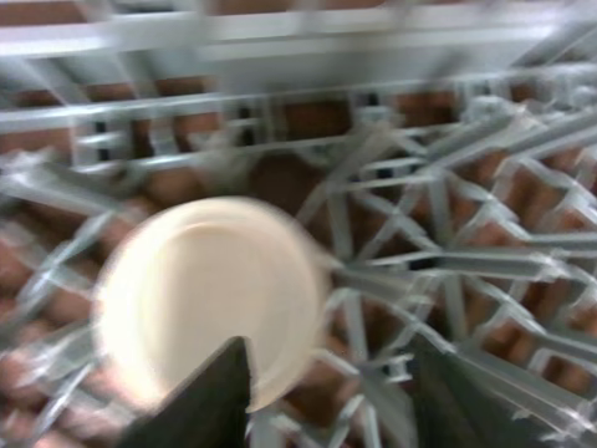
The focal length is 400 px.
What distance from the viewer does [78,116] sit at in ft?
0.634

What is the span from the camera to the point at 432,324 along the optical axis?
21.2cm

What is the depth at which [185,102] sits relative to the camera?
0.199 m

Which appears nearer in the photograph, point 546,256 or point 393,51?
point 546,256

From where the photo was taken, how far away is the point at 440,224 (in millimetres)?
211

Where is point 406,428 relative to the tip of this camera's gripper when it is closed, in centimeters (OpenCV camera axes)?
(3.3, 3.8, 4.6)

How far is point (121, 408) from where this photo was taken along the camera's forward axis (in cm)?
18.8

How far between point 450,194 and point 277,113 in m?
0.102

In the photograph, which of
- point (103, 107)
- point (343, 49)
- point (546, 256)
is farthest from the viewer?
point (103, 107)

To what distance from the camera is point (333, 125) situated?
0.219m

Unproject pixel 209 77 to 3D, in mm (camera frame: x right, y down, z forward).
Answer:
(-39, -64, 178)

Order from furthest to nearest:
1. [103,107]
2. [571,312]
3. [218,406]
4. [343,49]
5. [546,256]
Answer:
1. [571,312]
2. [103,107]
3. [343,49]
4. [546,256]
5. [218,406]

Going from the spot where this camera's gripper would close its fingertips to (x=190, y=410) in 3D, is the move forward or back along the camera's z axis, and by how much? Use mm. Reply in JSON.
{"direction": "back", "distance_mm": 31}

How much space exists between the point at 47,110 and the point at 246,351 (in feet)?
0.536

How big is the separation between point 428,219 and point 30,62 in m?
0.189

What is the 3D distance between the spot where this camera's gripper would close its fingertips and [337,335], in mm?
109

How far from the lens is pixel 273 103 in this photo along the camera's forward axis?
8.21 inches

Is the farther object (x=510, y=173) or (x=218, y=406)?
(x=510, y=173)

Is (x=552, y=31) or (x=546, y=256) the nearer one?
(x=546, y=256)

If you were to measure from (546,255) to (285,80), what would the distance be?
0.441 feet

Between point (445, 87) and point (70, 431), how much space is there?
0.259 m

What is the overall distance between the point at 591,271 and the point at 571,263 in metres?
0.011

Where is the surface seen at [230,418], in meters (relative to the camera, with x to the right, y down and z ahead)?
(-0.013, 0.039, 0.081)

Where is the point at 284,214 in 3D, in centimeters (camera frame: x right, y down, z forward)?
(-0.7, -0.5, 20.7)

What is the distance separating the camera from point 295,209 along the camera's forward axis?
0.682 ft

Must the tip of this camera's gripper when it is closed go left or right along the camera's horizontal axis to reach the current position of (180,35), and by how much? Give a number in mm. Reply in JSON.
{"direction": "left", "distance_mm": 49}

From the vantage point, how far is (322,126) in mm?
218
